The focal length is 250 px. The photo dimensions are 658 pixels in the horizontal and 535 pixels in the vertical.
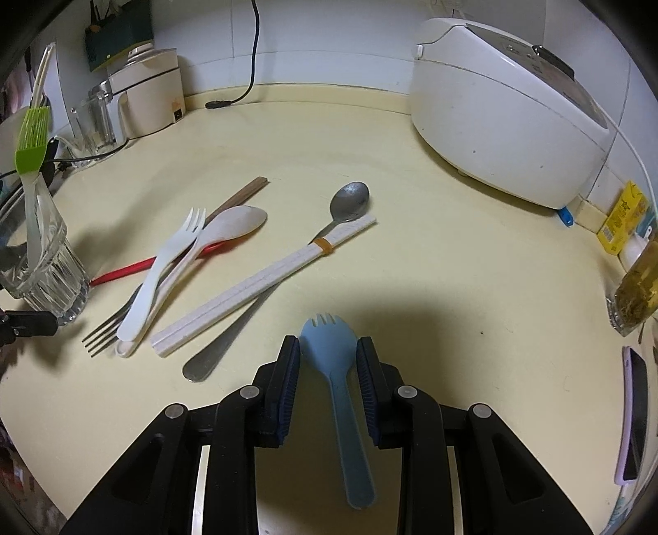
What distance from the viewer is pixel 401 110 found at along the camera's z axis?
1.400 feet

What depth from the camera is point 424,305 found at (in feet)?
0.497

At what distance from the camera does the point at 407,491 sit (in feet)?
0.137

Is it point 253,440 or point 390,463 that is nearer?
point 253,440

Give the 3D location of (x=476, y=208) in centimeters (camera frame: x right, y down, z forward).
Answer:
(15.7, -7.5, 22.2)

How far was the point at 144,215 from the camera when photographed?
20.8 cm

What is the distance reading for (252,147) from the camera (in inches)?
11.45

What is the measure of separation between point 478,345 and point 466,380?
26mm

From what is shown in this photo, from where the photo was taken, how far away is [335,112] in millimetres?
393

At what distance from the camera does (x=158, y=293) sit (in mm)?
139

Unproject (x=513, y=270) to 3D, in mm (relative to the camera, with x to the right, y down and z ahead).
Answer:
(160, -9, 172)

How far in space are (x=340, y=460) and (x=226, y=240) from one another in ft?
0.545

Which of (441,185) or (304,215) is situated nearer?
(304,215)

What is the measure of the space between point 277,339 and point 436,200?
0.643 ft

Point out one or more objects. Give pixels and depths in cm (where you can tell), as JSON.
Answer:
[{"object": "red stick", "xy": [123, 272], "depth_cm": 15.8}, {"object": "metal fork", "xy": [107, 333]}, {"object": "metal spoon", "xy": [350, 202], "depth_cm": 19.1}, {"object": "table", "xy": [411, 268], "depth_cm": 17.0}]

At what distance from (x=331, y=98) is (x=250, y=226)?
1.428ft

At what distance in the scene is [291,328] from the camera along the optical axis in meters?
0.141

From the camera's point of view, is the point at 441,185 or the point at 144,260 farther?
the point at 441,185
